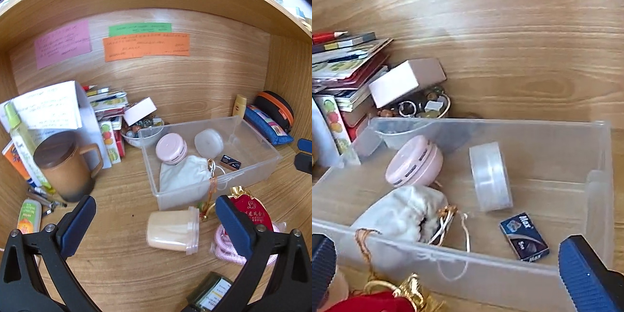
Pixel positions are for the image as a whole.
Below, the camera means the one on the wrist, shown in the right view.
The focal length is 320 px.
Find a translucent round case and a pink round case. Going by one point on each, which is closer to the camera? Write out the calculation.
Translucent round case: pixel (490, 177), depth ≈ 27.8 cm
Pink round case: pixel (412, 164), depth ≈ 31.2 cm
Comparison: 27.8 < 31.2
Closer: translucent round case
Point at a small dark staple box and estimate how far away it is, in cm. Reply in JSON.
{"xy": [526, 239], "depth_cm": 26.8}
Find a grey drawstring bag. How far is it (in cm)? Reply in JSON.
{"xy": [402, 216], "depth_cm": 26.9}
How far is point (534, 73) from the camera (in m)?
0.382
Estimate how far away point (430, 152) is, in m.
0.323
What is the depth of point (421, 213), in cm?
27.2
